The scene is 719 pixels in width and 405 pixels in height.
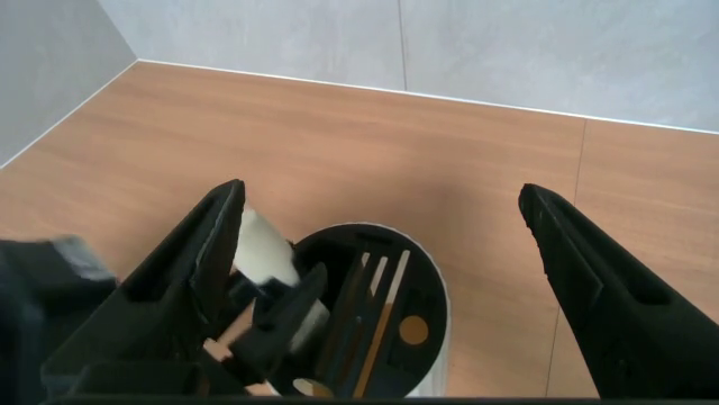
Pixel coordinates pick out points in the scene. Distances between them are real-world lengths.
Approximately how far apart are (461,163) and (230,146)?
1.517ft

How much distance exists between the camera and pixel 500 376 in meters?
0.411

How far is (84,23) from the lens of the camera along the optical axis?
89.5 centimetres

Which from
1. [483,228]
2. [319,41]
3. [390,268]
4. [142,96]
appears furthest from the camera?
[142,96]

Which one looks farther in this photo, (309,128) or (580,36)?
(309,128)

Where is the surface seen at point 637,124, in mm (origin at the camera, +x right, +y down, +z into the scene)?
(465, -127, 604)

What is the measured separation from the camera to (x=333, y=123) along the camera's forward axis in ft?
2.470

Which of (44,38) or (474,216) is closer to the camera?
(474,216)

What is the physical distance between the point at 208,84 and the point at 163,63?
0.190 m

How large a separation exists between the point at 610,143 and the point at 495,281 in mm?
325

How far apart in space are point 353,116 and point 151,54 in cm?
65.2

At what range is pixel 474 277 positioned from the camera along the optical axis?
490mm

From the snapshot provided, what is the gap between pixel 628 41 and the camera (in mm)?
517

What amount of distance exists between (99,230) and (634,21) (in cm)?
91.8

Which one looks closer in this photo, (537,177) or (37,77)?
(537,177)

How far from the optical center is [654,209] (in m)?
0.514

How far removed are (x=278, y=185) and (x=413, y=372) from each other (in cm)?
48.2

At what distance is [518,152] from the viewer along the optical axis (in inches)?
24.23

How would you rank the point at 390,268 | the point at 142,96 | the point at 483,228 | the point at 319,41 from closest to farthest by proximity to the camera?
1. the point at 390,268
2. the point at 483,228
3. the point at 319,41
4. the point at 142,96

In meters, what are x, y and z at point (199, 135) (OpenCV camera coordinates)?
(-0.350, -0.143, 0.806)

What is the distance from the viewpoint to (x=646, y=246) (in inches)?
18.92

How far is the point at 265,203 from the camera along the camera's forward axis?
639mm

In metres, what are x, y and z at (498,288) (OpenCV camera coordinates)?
(0.182, 0.114, 0.475)
